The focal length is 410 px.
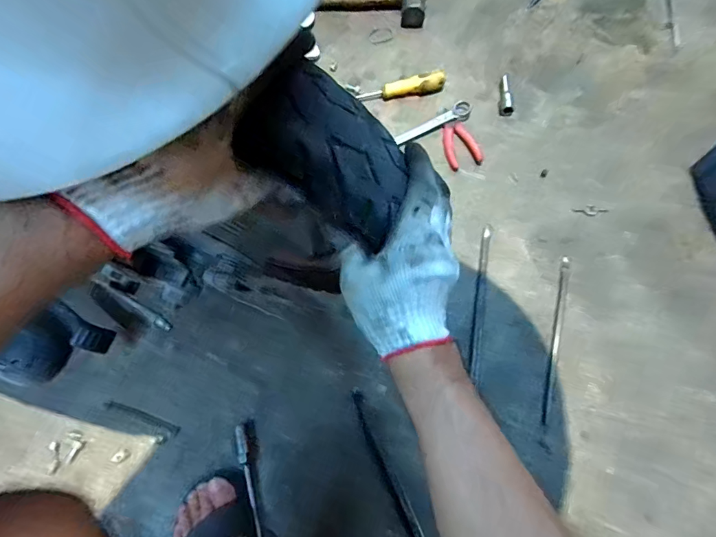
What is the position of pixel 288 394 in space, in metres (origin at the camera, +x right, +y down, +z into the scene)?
(-0.102, 0.184, 0.598)

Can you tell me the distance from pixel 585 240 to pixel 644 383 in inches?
8.78

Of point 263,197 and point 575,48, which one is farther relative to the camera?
point 575,48

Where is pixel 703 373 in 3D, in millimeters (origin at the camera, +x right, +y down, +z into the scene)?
(489, 148, 578)

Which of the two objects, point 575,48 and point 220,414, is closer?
point 220,414

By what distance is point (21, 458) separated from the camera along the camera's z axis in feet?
1.922

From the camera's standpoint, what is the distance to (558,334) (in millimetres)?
595

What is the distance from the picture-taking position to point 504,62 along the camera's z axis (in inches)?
30.71

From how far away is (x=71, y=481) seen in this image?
1.870ft

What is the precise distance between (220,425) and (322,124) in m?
0.493

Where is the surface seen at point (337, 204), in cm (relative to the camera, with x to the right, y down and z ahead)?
(-1.4, -4.4, 28.6)

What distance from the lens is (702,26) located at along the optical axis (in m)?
0.790

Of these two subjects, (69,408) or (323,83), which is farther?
(69,408)

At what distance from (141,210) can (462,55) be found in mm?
761

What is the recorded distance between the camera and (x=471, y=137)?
2.307 feet

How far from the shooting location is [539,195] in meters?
0.686

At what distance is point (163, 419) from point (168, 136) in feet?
1.863

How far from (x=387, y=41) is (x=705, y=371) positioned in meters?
0.771

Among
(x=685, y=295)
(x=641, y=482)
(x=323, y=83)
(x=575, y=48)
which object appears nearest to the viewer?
(x=323, y=83)

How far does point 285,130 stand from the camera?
0.244 m

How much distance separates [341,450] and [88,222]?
47.6cm

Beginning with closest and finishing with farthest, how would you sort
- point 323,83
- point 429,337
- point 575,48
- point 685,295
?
point 323,83, point 429,337, point 685,295, point 575,48

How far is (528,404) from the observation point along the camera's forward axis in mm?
566
